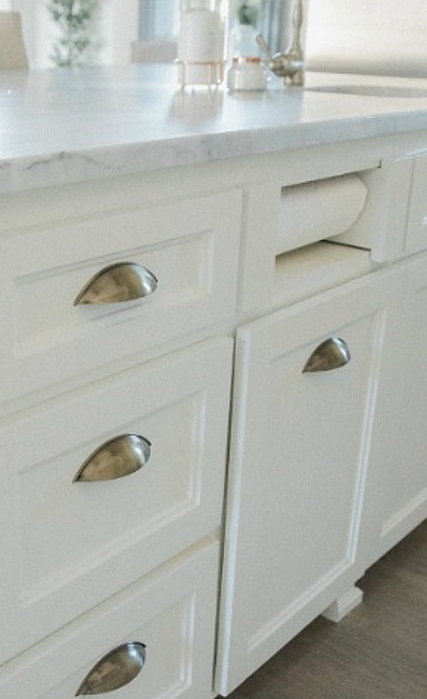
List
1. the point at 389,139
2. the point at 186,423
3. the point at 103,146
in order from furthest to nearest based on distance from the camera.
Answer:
1. the point at 389,139
2. the point at 186,423
3. the point at 103,146

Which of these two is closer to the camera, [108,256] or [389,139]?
[108,256]

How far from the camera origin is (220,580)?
3.79 ft

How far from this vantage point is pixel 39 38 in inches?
251

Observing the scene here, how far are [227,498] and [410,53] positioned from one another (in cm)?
244

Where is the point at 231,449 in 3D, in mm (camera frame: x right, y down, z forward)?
(23, 128, 1088)

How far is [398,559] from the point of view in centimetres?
176

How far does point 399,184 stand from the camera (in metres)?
1.28

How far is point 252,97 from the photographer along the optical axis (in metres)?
1.45

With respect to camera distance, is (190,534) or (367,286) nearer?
(190,534)

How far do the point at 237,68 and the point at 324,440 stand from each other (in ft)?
2.31

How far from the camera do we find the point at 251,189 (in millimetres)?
996

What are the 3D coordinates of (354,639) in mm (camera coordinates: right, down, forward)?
(245, 509, 1510)

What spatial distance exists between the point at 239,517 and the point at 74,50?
533 cm

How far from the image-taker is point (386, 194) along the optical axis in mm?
1257

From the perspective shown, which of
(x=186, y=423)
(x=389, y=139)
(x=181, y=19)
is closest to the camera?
(x=186, y=423)

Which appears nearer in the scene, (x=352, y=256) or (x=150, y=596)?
(x=150, y=596)

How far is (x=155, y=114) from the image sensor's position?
1.07 m

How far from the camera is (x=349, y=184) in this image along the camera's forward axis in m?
1.22

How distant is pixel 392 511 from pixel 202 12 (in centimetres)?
93

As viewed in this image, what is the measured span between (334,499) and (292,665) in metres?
0.31

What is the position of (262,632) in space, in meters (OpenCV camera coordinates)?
(0.07, 0.42, 1.28)

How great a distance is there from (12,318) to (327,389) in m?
0.61
